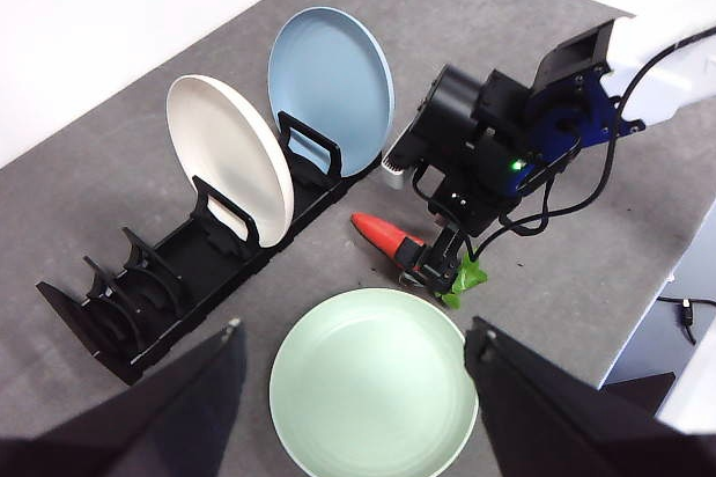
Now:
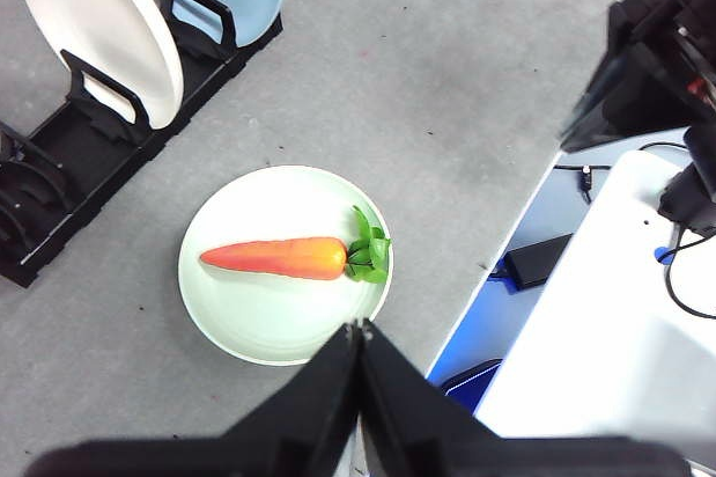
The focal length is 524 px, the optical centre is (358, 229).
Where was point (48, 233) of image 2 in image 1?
[158, 336]
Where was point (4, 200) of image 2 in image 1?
[124, 303]
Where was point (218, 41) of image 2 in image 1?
[325, 171]
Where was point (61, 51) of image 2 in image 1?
[193, 177]
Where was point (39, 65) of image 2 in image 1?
[171, 185]
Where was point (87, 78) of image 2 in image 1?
[211, 199]
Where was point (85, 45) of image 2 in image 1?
[213, 173]
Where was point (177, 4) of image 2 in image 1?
[294, 139]
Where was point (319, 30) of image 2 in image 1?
hidden
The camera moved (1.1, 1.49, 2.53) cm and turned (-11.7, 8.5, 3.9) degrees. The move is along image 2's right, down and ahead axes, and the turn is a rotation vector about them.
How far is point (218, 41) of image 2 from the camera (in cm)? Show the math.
Match in image 1: (325, 171)
Lens distortion: small
Without the rotation = (325, 171) rotated by (11.7, -8.5, -3.9) degrees = (234, 61)
Shift in y = 61 - 41 = 20 px
Pixels from centre = 61 - 229 = -168 px
Depth = (focal length · move down - pixels from centre · move ahead) / shift = (524 · 1.49 - (-168) · 2.53) / 20 = (780.76 - (-425.04)) / 20 = 1205.8 / 20 = 60.3 cm
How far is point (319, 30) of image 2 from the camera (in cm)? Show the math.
Match in image 1: hidden, so can't triangulate
Depth ≈ 64.7 cm
